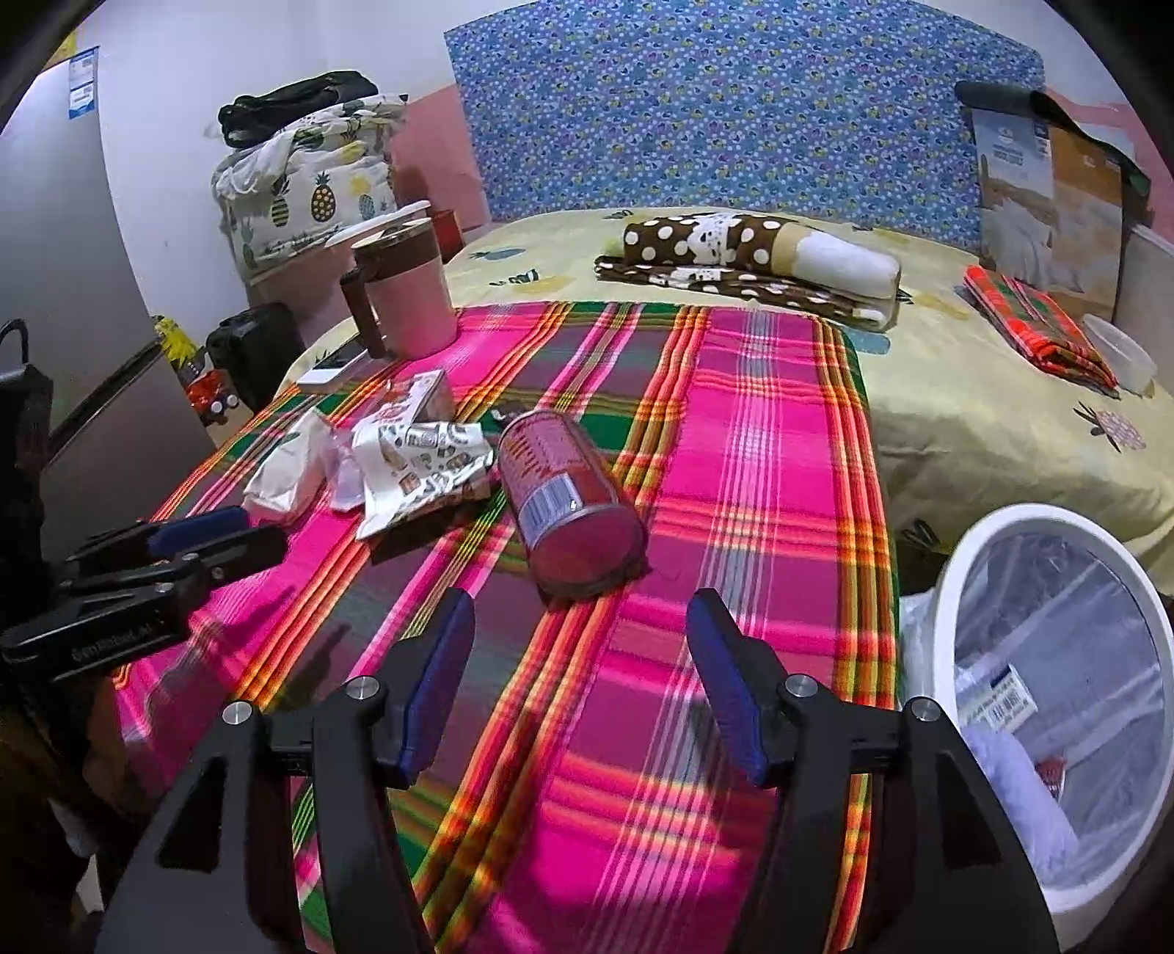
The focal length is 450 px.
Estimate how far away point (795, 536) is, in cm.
20.1
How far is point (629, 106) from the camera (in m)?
0.966
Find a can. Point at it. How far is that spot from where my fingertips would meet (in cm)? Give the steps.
Where the fingertips would meet: pixel (576, 612), depth: about 12.9 cm
Can: pixel (569, 503), depth: about 17.1 cm
Ahead = object depth - fingertip depth = 17.1 - 12.9 = 4.2 cm
Right of the fingertips: about -0.3 cm
Down from the fingertips: about -3.1 cm
Distance = sqrt(ahead^2 + right^2 + down^2) = sqrt(4.2^2 + (-0.3)^2 + (-3.1)^2) = 5.2 cm
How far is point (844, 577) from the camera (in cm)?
17.8
